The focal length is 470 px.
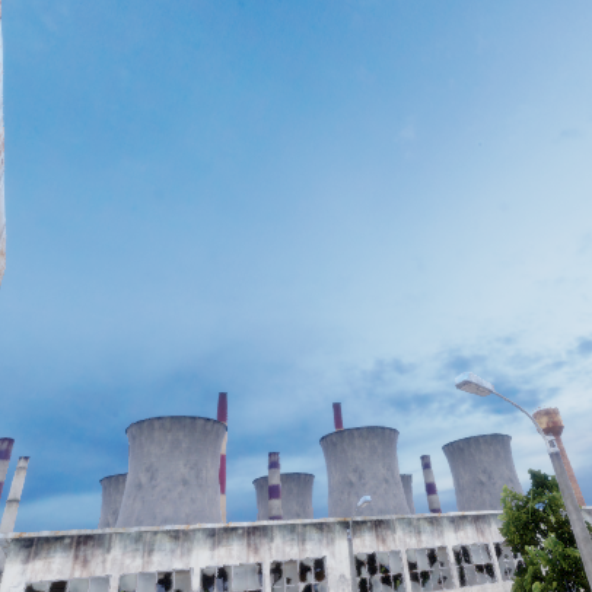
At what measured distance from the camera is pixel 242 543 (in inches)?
1110

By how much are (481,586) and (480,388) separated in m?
30.2

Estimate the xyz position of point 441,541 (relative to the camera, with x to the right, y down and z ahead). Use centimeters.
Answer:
(1067, 1753, 3312)

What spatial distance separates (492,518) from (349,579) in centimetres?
1365

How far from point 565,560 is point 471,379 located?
9881mm

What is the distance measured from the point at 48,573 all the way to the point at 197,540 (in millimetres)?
7150

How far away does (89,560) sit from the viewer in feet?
82.3

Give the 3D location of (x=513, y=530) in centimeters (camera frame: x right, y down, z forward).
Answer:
(805, 847, 1652)

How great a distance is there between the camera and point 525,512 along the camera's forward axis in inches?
661

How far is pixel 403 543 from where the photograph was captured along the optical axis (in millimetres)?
31976

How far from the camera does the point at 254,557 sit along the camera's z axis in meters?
28.0

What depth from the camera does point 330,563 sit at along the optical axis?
29.5 meters

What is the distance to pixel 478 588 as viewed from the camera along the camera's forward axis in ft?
107

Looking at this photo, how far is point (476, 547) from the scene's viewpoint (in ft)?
168

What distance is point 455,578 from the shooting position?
32167mm

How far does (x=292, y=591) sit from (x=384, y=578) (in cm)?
1895

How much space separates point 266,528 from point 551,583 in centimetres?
1733

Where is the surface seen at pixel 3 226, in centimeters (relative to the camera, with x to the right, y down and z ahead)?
(-425, -105, 733)
